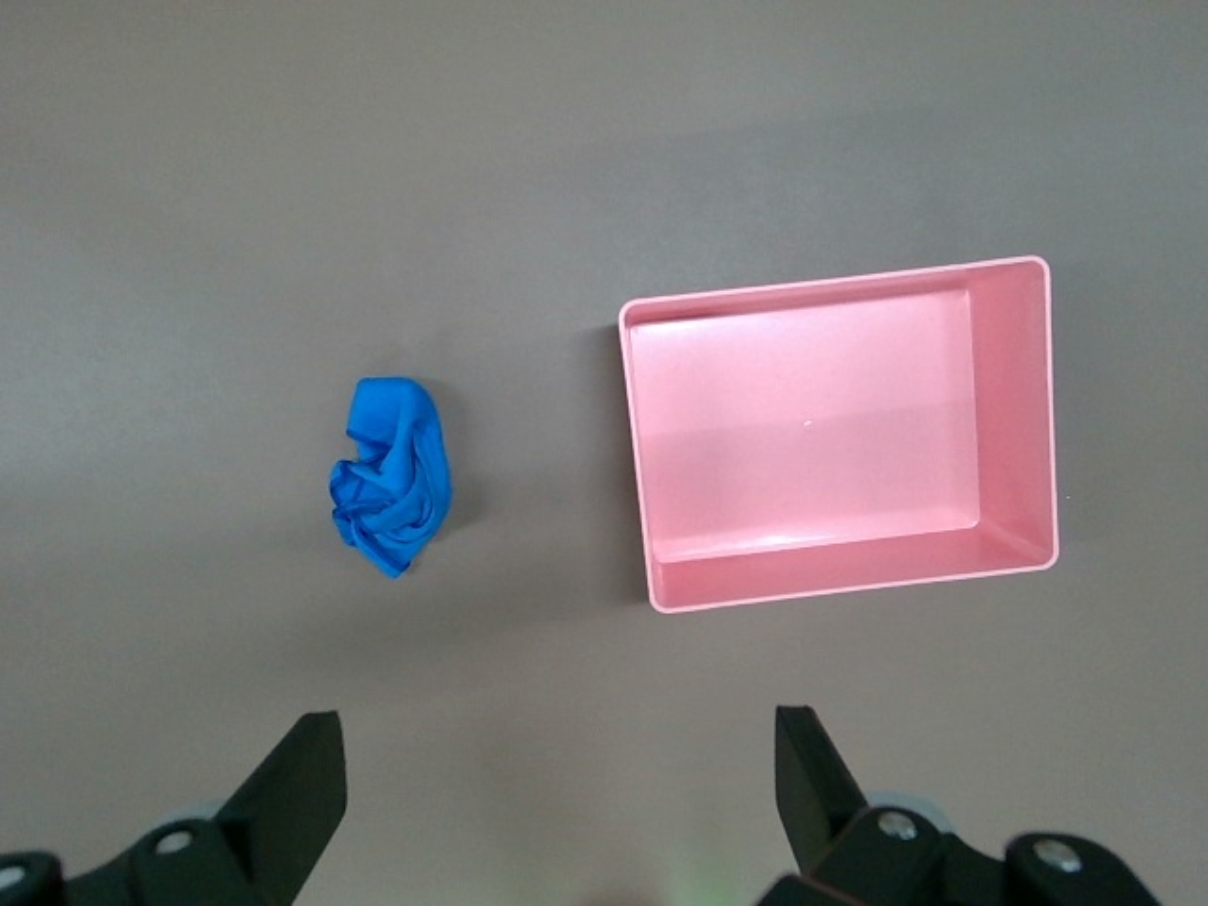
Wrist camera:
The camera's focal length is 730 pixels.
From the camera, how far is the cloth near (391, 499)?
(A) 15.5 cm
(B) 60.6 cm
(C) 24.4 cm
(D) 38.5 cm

B

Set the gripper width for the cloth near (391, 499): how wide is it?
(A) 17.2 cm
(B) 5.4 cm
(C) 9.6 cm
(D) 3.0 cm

C

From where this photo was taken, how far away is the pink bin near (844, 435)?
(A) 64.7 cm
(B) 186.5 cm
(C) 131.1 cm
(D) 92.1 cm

A

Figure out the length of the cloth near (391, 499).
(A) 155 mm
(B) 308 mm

A

